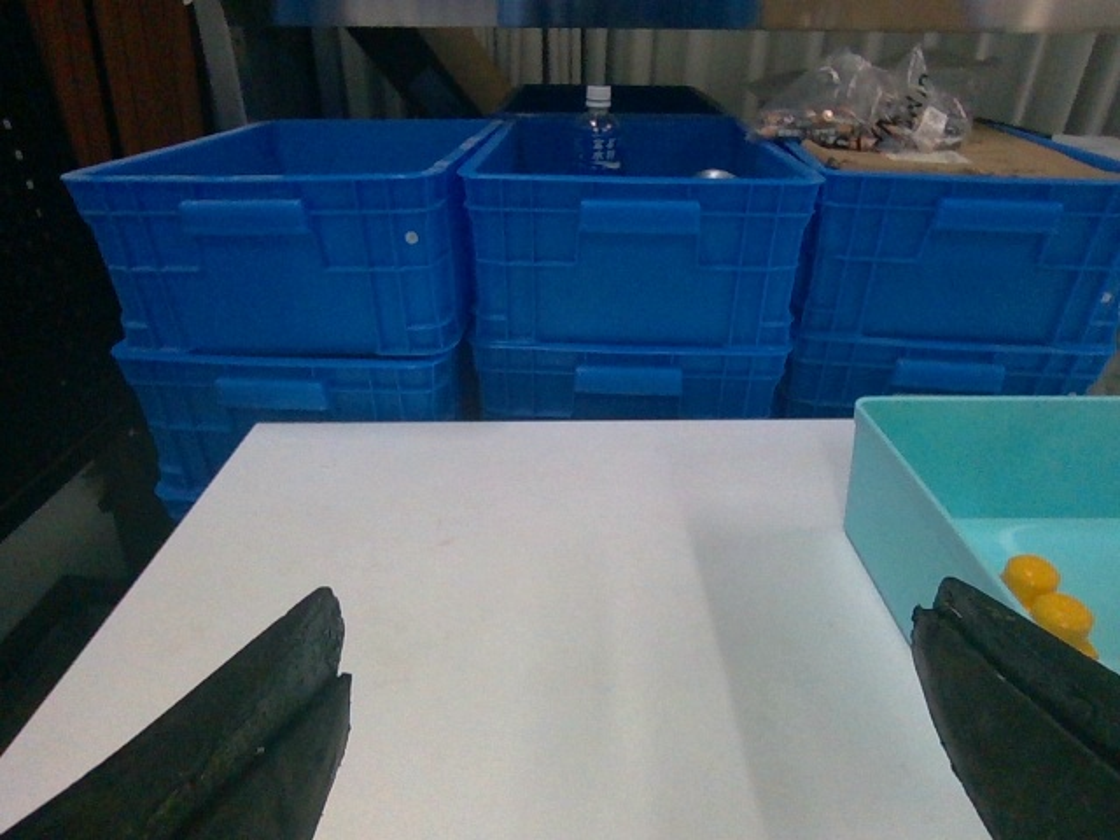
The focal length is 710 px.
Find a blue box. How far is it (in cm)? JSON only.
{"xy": [301, 237], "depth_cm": 57.9}
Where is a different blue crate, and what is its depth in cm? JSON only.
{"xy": [200, 401], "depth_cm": 66.4}
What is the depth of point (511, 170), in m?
0.895
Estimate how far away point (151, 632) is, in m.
0.424
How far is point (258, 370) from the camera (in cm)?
63.7
